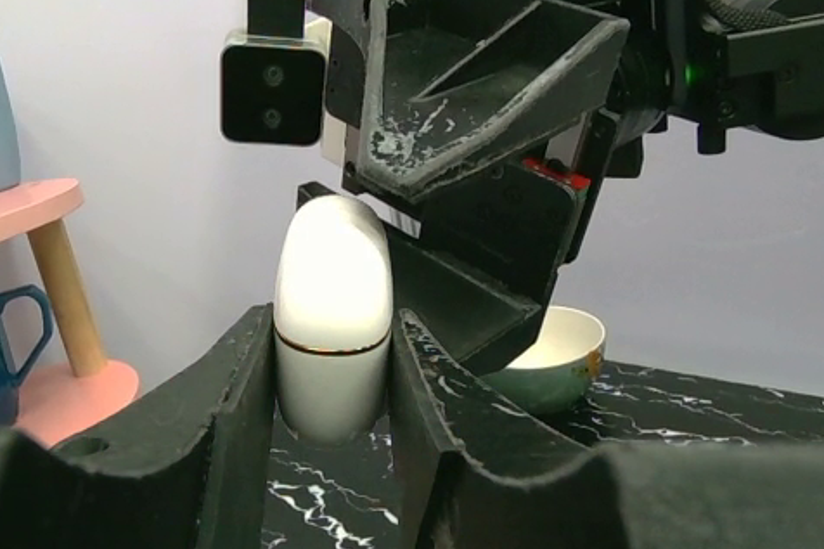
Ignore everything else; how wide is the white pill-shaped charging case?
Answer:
2.1 cm.
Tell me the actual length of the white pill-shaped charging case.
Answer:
4.8 cm.
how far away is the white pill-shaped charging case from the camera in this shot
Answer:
11.9 cm.
